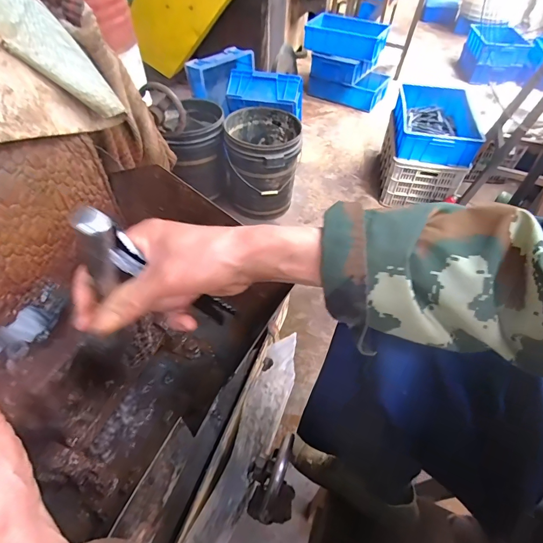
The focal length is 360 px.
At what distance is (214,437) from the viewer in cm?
41.8

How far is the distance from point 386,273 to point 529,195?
1935mm

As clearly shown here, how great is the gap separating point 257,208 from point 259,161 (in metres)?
0.305

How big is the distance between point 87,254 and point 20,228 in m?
0.122

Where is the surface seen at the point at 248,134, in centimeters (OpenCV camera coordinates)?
(-12.3, -73.5, 190.8)

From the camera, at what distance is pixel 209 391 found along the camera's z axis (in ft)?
1.721

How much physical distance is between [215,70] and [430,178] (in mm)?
1332

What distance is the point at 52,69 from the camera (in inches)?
16.38

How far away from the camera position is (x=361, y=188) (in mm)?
2144

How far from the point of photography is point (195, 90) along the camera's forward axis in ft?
6.634

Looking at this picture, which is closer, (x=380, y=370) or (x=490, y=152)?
(x=380, y=370)

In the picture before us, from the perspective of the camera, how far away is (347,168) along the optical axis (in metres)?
2.232

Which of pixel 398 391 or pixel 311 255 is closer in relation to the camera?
pixel 311 255

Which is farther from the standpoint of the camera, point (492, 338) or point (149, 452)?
point (149, 452)

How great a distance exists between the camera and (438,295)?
0.276 m

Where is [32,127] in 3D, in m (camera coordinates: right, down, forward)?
(-0.269, -0.162, 0.400)

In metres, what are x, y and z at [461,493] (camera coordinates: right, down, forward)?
(0.210, 0.245, 0.393)

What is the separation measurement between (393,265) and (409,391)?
0.161 m

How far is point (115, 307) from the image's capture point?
0.877ft

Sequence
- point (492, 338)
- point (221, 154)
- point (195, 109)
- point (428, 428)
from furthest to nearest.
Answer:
point (195, 109), point (221, 154), point (428, 428), point (492, 338)

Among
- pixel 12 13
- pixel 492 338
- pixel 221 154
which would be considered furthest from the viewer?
pixel 221 154

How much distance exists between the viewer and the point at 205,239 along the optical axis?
0.282 meters

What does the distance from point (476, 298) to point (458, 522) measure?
0.353 metres
